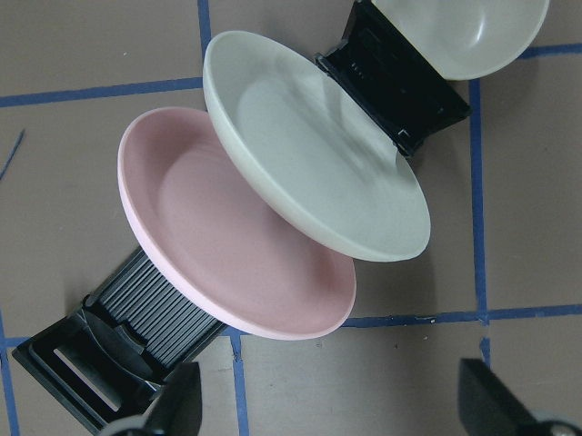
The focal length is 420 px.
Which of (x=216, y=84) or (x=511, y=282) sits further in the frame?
(x=511, y=282)

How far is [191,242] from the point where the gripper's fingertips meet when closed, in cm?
14.2

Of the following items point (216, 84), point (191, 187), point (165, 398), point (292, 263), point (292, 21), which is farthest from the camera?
point (292, 21)

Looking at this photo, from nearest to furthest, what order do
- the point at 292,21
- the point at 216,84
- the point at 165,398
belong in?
1. the point at 165,398
2. the point at 216,84
3. the point at 292,21

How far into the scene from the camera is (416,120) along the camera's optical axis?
1.175 feet

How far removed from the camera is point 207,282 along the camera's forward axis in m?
0.252

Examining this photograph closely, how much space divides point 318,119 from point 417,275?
17.6 cm

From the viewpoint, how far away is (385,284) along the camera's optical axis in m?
0.405

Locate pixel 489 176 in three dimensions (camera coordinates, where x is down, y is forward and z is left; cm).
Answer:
(-4.0, 39.0, -18.2)

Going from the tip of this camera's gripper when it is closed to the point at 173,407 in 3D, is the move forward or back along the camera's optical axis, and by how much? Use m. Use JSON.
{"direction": "back", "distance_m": 0.044}

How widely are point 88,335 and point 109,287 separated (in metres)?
0.047

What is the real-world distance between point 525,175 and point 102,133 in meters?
0.398

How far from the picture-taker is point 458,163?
39.0cm

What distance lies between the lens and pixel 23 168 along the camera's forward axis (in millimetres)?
408

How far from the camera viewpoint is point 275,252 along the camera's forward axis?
323mm

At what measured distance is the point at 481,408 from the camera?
128mm

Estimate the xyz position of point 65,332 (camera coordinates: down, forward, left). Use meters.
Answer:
(0.103, 0.381, 0.206)

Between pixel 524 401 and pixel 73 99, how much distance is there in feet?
1.719

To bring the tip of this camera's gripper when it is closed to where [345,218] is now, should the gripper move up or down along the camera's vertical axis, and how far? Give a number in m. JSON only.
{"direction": "up", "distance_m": 0.058}

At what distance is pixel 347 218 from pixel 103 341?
0.875 feet

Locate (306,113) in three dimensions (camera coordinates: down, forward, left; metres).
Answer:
(-0.087, 0.344, -0.010)

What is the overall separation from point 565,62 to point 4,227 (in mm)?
552

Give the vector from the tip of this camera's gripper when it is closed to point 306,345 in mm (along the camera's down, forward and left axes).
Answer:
(67, 255, 0)

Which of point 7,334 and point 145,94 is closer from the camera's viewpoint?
point 145,94

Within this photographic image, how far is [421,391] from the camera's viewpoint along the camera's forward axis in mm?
414

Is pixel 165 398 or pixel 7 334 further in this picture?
pixel 7 334

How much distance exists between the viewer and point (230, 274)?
27.5 cm
